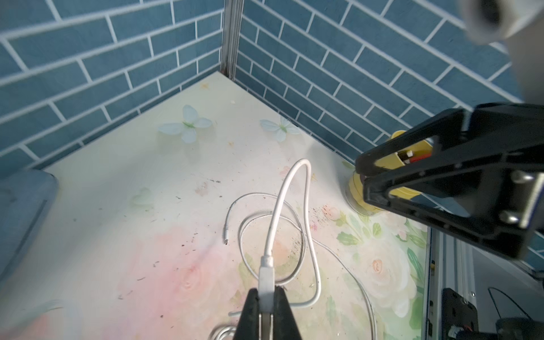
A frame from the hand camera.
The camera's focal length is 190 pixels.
From this vantage point, how far off is pixel 109,229?
Depth: 29.8 centimetres.
I'd like the distance from the camera to pixel 190,112.
Its depth is about 45.2 centimetres.
Quick one: pixel 135,97 nearer the lens than pixel 85,174? (Y/N)
N
Estimate how far from the lens pixel 244,214 is.
That's 36.8 centimetres.
camera distance: pixel 177,316 less than pixel 89,148? (Y/N)
Y
Compute the norm of the vector from pixel 85,174 to pixel 177,316.
27.0 centimetres
